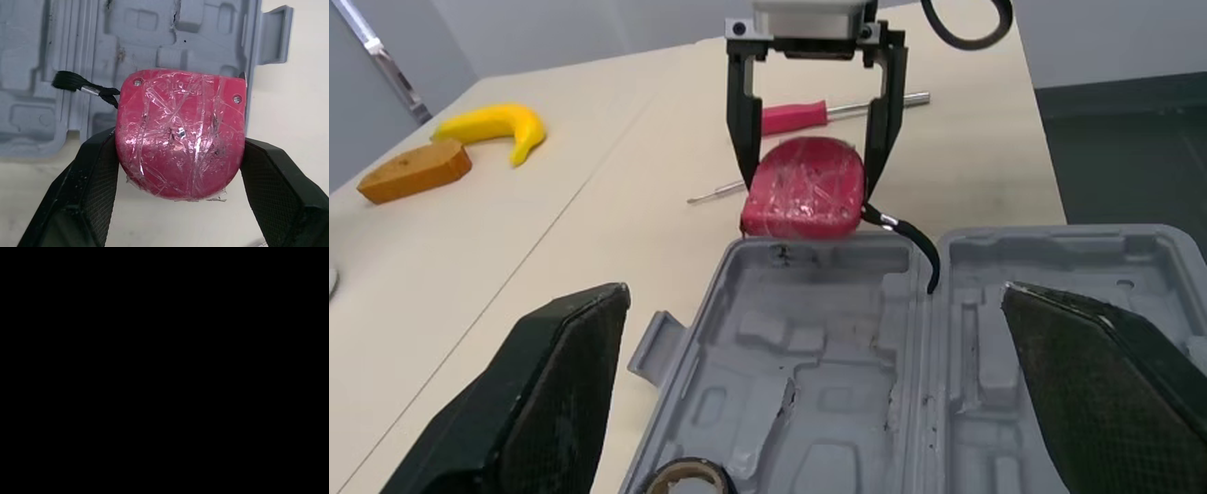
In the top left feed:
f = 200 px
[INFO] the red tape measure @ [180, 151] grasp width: 5.5 cm
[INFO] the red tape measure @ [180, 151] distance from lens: 8.2 cm
